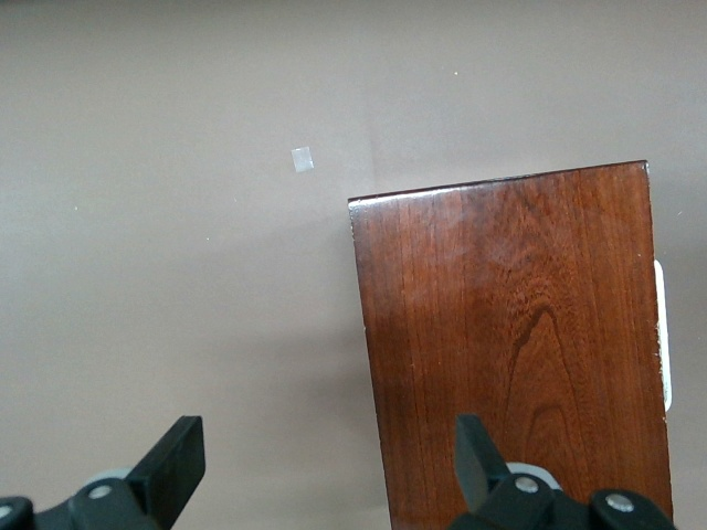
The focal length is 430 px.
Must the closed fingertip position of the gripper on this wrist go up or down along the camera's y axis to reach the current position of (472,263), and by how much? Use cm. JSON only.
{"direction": "up", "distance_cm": 6.8}

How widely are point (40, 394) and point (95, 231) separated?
0.811 ft

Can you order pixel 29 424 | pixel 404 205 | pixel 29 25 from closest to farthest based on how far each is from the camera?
pixel 404 205, pixel 29 25, pixel 29 424

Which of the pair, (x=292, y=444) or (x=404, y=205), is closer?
(x=404, y=205)

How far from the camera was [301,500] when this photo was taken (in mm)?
607

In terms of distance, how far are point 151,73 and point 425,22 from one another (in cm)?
36.4

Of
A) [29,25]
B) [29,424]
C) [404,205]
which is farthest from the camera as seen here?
[29,424]

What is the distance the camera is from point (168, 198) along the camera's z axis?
0.572m

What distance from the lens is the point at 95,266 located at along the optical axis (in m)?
0.581

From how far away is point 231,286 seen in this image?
58.2cm

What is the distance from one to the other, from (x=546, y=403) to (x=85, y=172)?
618 millimetres

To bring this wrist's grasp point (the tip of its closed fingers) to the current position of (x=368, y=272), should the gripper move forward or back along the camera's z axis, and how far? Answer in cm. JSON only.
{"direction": "forward", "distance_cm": 20.4}

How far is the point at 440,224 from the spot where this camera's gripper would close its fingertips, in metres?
0.238

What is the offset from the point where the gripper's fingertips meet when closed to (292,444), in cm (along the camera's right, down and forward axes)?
(-8.1, 18.3, 43.6)

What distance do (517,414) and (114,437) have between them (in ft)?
1.796

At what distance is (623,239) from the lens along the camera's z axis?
0.364m

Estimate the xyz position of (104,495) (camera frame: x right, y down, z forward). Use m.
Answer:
(-0.062, 0.056, 0.105)

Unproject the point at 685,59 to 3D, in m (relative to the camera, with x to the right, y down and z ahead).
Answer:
(0.424, -0.272, 0.549)

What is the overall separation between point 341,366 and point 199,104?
39.8 cm

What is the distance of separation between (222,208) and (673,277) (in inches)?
24.23

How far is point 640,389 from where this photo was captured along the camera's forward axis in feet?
1.232

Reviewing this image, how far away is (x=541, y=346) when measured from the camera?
1.222ft

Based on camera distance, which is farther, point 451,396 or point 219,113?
point 219,113

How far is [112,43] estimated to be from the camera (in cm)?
55.5

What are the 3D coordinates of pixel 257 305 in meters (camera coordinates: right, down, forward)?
(-0.135, 0.048, 0.584)

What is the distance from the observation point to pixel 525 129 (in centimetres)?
56.0

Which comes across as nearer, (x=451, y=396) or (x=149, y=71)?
(x=451, y=396)
